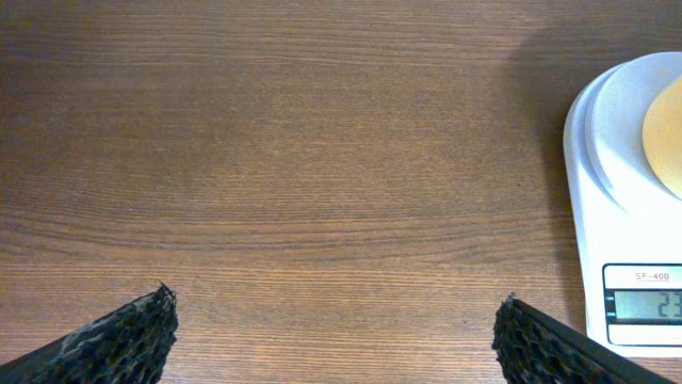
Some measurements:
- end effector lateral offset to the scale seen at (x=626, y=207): 20.1 cm to the right
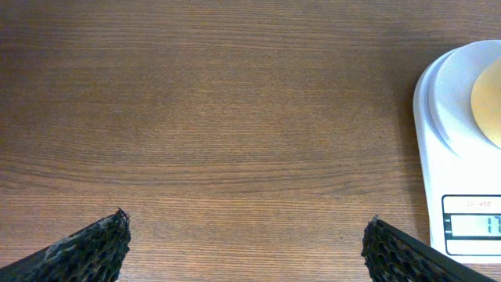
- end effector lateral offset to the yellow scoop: 20.0 cm to the right
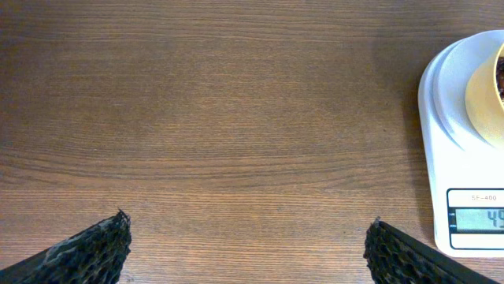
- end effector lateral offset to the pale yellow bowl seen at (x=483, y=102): 20.0 cm to the right
